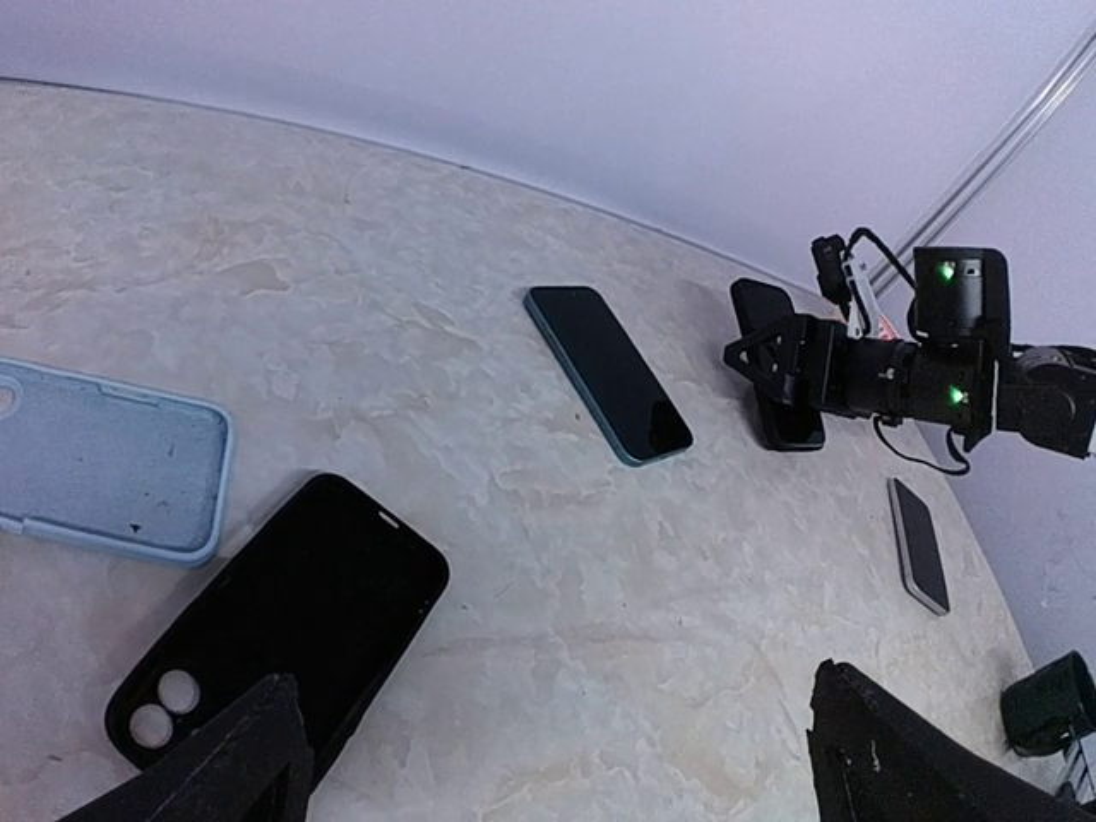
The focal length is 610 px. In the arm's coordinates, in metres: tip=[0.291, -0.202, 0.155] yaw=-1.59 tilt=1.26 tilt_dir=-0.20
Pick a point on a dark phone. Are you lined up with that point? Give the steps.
Dark phone: pixel (329, 591)
Where the gripper would land if it went straight down: (362, 788)
Gap right in the image ≈ -0.025 m
Gap up in the image ≈ 0.077 m
Image right, in the arm's axes = (cos(yaw), sin(yaw)) = (cos(-1.59), sin(-1.59)) = (-0.019, -1.000)
Image up, in the arm's axes = (-sin(yaw), cos(yaw)) = (1.000, -0.019)
Move = gap right × image right + gap up × image up = -0.025 × (-0.019, -1.000) + 0.077 × (1.000, -0.019) = (0.077, 0.024) m
Target = tip + move = (0.291, -0.202) + (0.077, 0.024) = (0.368, -0.178) m
Distance to move = √(0.077² + 0.024²) = 0.081 m
Lined up (within 0.02 m)? 0.081 ≥ 0.02, so no
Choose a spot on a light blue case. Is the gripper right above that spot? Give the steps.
Light blue case: pixel (112, 466)
Where the gripper would land if it went straight down: (362, 788)
Gap right in the image ≈ -0.131 m
Gap up in the image ≈ 0.100 m
Image right, in the arm's axes = (cos(yaw), sin(yaw)) = (cos(-1.59), sin(-1.59)) = (-0.019, -1.000)
Image up, in the arm's axes = (-sin(yaw), cos(yaw)) = (1.000, -0.019)
Move = gap right × image right + gap up × image up = -0.131 × (-0.019, -1.000) + 0.100 × (1.000, -0.019) = (0.102, 0.129) m
Target = tip + move = (0.291, -0.202) + (0.102, 0.129) = (0.393, -0.073) m
Distance to move = √(0.102² + 0.129²) = 0.164 m
Lined up (within 0.02 m)? 0.164 ≥ 0.02, so no
